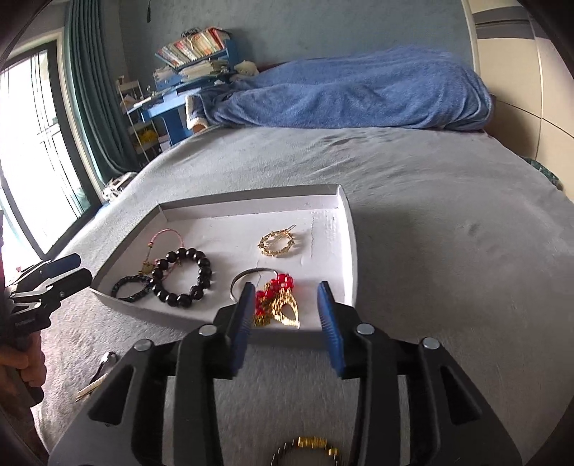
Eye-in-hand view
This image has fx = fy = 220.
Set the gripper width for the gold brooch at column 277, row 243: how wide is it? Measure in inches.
1.6 inches
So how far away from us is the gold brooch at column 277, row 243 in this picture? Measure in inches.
9.8 inches
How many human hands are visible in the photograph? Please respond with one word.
One
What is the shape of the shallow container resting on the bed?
The container is rectangular with rounded corners.
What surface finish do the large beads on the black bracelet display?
Smooth and glossy
